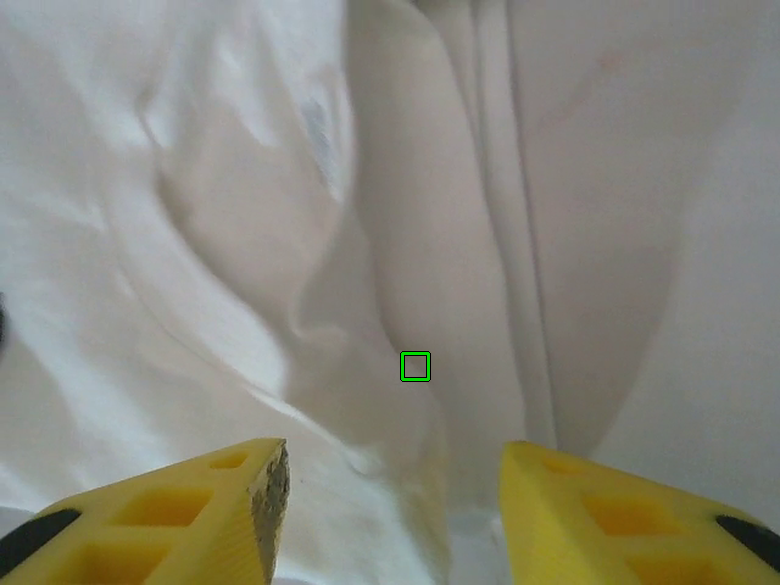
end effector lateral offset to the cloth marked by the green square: 0.6 cm right
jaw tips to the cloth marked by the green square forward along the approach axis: 4.4 cm
